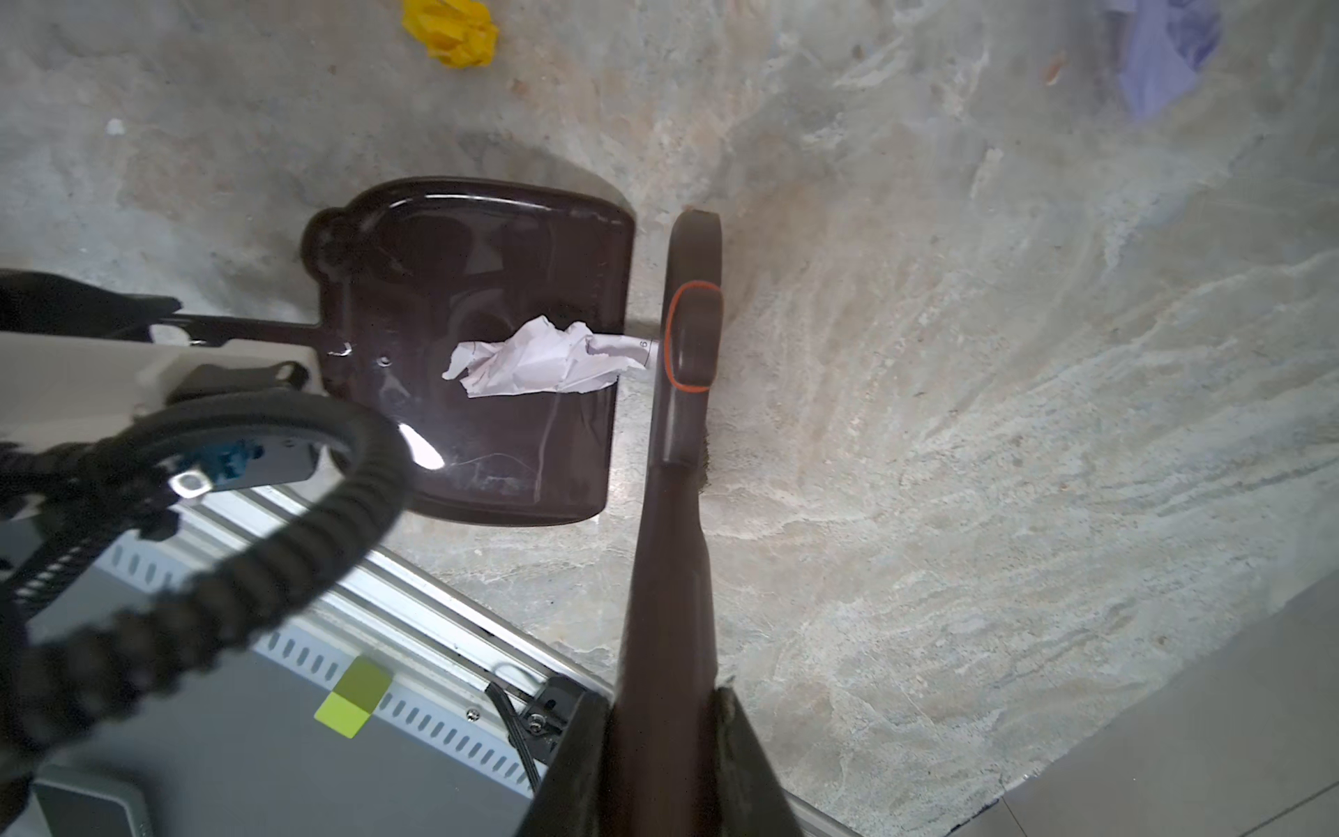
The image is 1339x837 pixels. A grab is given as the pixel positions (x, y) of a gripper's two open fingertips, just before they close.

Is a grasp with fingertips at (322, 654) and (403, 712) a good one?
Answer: Yes

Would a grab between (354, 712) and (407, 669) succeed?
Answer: Yes

